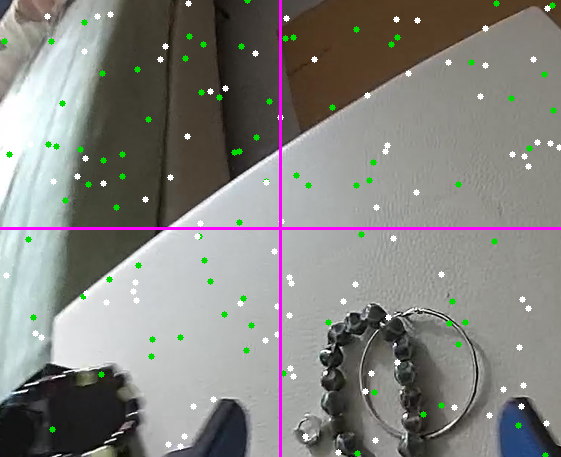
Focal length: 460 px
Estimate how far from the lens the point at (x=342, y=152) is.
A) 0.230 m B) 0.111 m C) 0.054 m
A)

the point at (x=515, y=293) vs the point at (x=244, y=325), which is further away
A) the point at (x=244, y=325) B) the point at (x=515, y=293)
A)

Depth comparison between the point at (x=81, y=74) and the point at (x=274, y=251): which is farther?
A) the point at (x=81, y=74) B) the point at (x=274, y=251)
A)

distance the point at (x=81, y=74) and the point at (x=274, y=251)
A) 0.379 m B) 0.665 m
B)

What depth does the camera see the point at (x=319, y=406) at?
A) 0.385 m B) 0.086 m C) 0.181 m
C)

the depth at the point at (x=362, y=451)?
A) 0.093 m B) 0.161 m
B)

